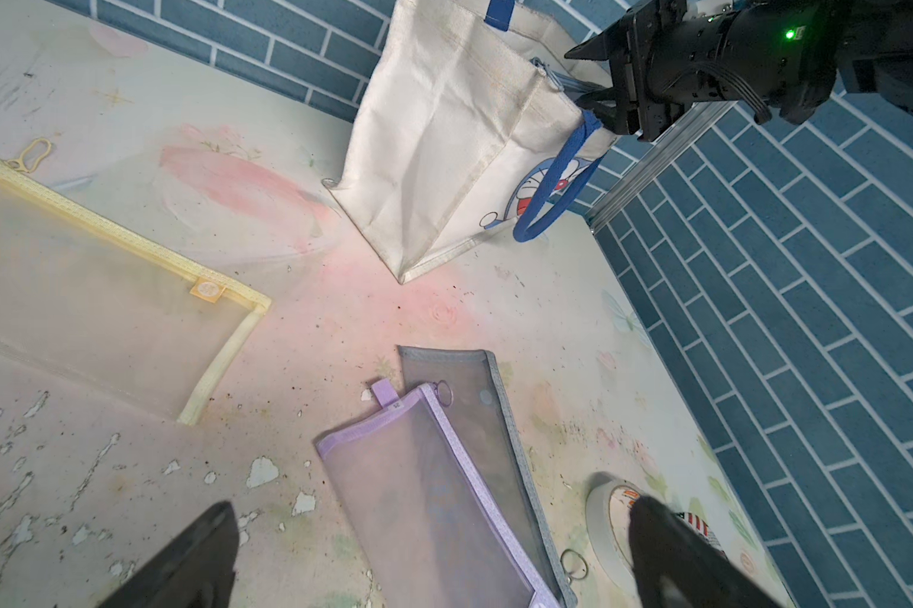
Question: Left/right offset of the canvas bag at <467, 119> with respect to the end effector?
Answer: right by 3.1 cm

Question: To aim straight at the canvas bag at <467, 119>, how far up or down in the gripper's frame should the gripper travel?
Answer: up by 4.5 cm

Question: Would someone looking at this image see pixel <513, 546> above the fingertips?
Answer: no

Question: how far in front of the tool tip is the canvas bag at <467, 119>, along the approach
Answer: around 32.7 cm

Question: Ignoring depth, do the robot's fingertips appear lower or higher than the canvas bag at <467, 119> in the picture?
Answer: lower

